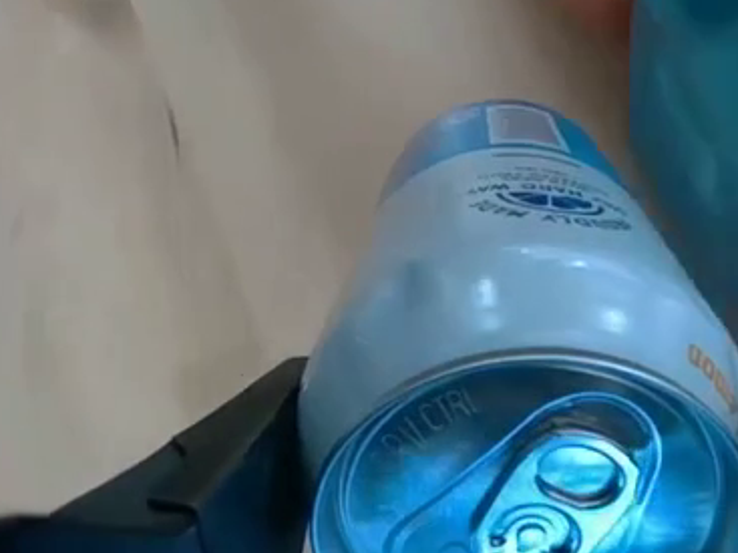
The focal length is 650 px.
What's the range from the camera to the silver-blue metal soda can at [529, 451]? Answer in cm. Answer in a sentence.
The camera depth at the silver-blue metal soda can at [529, 451] is 8.0 cm.
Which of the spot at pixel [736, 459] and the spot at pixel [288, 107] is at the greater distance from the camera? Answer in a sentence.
In terms of distance to the camera, between the spot at pixel [736, 459] and the spot at pixel [288, 107] the larger belongs to the spot at pixel [288, 107].
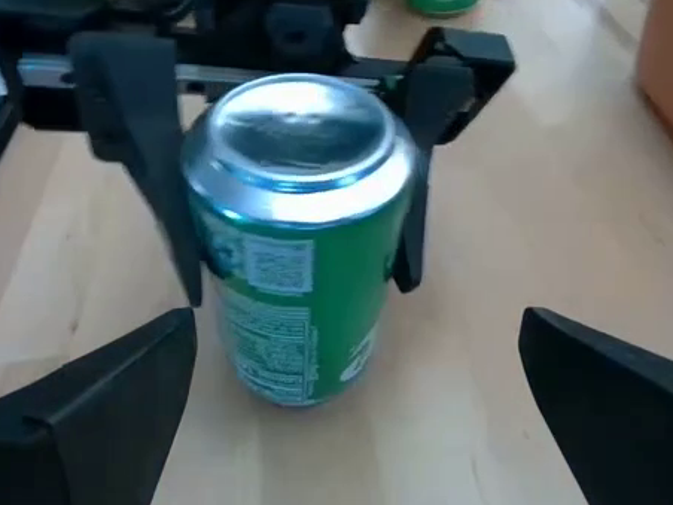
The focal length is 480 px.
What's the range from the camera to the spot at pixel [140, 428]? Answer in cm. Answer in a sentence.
The camera depth at the spot at pixel [140, 428] is 8.0 cm.
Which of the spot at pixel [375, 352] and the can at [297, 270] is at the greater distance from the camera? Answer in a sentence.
In terms of distance to the camera, between the spot at pixel [375, 352] and the can at [297, 270] the larger belongs to the spot at pixel [375, 352].
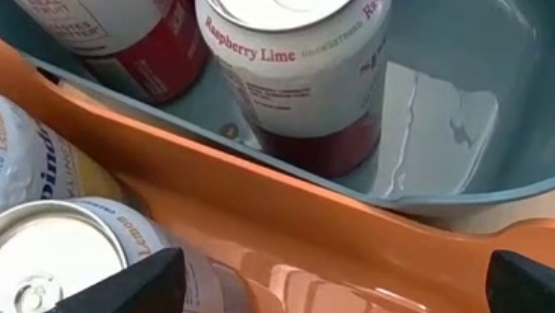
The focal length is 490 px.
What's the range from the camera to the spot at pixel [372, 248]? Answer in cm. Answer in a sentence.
The camera depth at the spot at pixel [372, 248] is 19.1 cm.
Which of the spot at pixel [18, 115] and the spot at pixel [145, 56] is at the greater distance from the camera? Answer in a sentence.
In terms of distance to the camera, between the spot at pixel [18, 115] and the spot at pixel [145, 56] the larger belongs to the spot at pixel [145, 56].
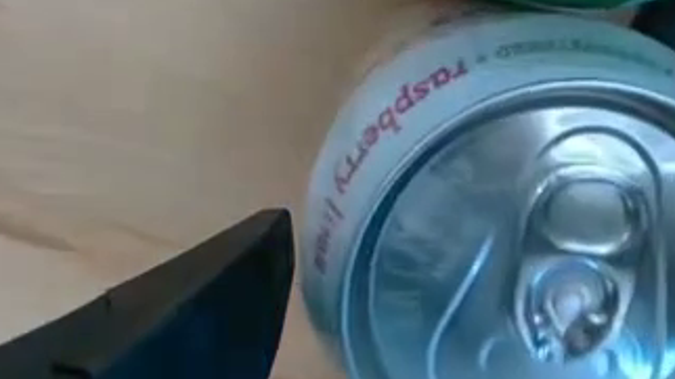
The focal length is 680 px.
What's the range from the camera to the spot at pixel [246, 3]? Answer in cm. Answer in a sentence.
The camera depth at the spot at pixel [246, 3] is 19.6 cm.
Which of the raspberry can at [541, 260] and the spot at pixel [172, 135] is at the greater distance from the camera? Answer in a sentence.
In terms of distance to the camera, between the raspberry can at [541, 260] and the spot at pixel [172, 135] the larger belongs to the spot at pixel [172, 135].
